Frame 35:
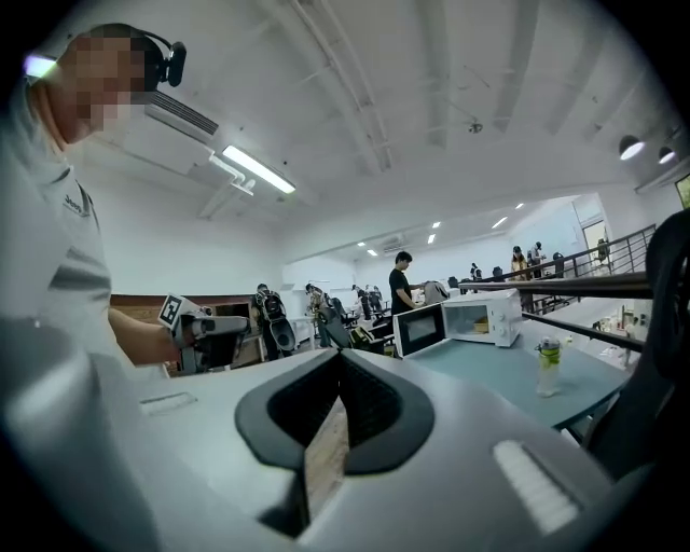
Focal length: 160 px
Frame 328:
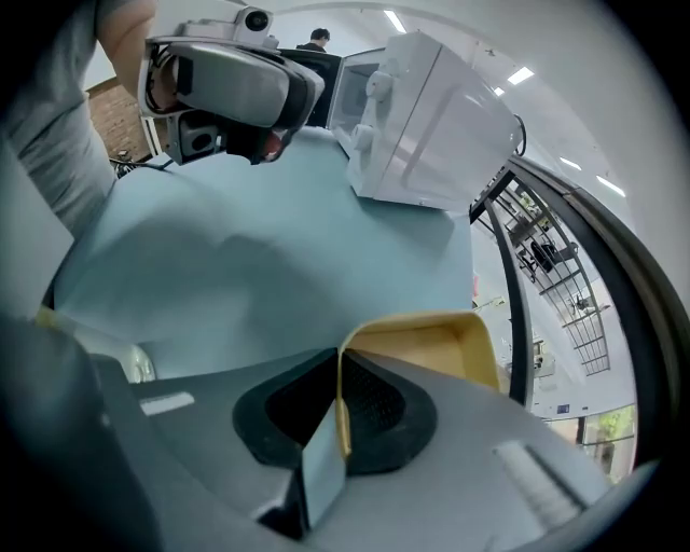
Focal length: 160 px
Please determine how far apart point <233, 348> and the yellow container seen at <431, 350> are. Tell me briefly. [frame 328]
Close to 0.6 ft.
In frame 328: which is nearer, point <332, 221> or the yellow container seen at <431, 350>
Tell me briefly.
The yellow container seen at <431, 350> sits closer.
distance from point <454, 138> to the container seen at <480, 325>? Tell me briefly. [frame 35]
Roughly 11.9 ft.
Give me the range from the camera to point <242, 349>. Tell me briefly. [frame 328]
I'd estimate 0.5 ft.
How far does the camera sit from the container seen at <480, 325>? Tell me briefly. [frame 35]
The camera is 2.8 ft from the container seen at <480, 325>.
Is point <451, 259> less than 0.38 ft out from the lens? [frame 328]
no
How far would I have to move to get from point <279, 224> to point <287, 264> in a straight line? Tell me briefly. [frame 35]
They're about 3.9 ft apart.
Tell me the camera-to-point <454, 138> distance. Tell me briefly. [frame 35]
I'd say 7.6 ft.
